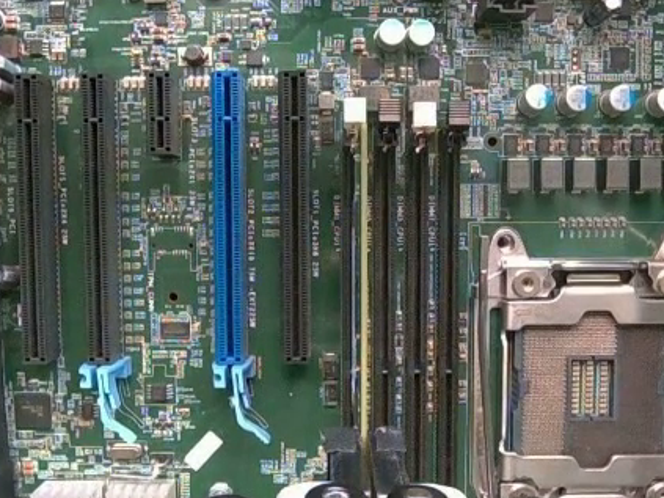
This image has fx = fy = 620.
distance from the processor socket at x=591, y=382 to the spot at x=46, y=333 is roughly 7.0 inches
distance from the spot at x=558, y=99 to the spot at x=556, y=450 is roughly 4.5 inches
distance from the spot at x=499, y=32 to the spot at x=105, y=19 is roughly 5.0 inches
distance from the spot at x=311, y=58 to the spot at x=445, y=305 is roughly 3.6 inches
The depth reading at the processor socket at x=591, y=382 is 7.9 inches.
